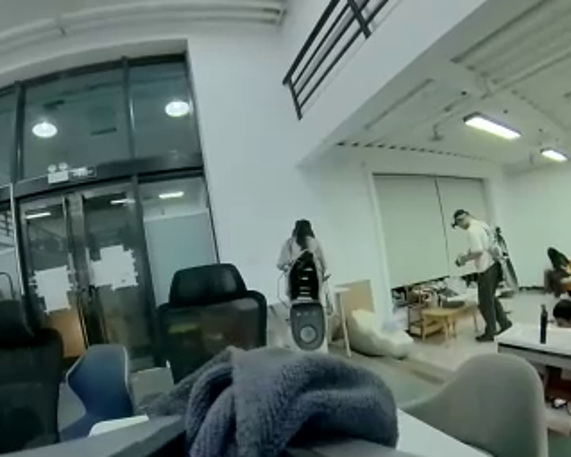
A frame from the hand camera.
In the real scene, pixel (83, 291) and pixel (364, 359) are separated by 3.44 m, point to point.
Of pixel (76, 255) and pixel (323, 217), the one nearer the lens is pixel (76, 255).
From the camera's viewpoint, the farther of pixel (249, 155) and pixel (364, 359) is pixel (249, 155).
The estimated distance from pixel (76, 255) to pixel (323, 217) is 3.20 m.
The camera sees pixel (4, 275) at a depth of 2.09 m.
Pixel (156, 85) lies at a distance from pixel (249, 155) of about 1.76 m.
